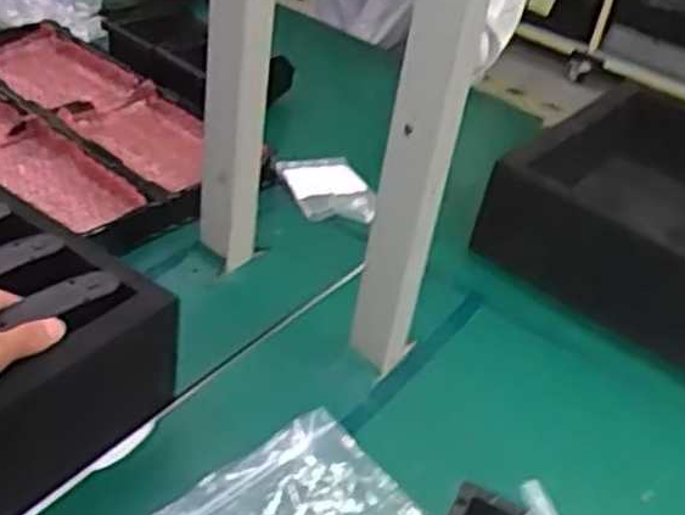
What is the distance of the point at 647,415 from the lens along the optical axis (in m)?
0.80

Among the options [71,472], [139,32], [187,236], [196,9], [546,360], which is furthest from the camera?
[196,9]

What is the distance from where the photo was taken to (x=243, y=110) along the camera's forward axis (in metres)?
0.75

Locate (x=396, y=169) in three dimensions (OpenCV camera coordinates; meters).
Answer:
(0.043, -0.070, 0.684)

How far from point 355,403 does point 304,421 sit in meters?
0.07

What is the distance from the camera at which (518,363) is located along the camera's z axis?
33.19 inches

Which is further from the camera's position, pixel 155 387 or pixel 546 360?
pixel 546 360

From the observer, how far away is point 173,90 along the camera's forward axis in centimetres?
120.2

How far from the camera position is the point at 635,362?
859 millimetres

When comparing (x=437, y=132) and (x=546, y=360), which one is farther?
(x=546, y=360)

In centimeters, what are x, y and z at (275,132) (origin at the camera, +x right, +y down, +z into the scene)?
(-12.8, -23.9, 162.3)

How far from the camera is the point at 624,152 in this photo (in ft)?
3.72

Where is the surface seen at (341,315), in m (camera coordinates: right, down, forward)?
(-0.001, 0.059, 0.858)

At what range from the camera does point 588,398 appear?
0.81 m

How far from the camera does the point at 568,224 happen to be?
0.91 metres

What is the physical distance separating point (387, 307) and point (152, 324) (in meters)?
0.21

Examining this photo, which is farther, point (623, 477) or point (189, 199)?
point (189, 199)

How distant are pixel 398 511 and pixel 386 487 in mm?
23

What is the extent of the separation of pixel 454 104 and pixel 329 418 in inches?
11.29

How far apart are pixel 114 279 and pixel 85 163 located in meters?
0.38

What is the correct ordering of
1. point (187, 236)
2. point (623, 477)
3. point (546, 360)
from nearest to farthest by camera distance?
point (623, 477) < point (546, 360) < point (187, 236)

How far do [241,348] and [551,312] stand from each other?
332 mm

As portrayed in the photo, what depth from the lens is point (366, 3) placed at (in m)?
1.59
